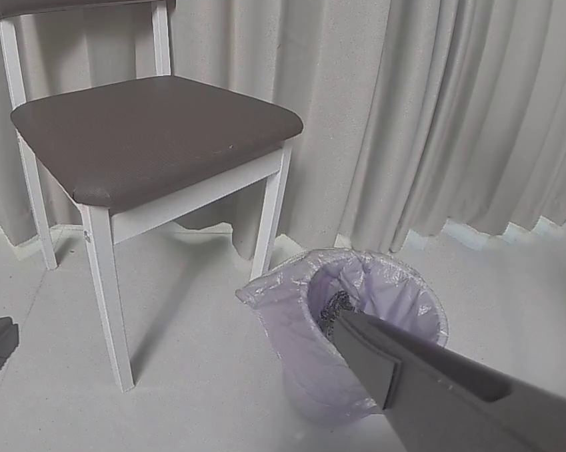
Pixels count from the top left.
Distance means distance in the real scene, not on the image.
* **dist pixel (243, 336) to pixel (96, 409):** 315 mm
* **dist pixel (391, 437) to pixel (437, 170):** 683 mm
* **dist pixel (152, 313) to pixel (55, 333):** 208 mm
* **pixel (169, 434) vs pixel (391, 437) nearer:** pixel (169, 434)
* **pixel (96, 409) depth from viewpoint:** 519 mm
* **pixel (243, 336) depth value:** 714 mm
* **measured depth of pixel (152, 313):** 700 mm
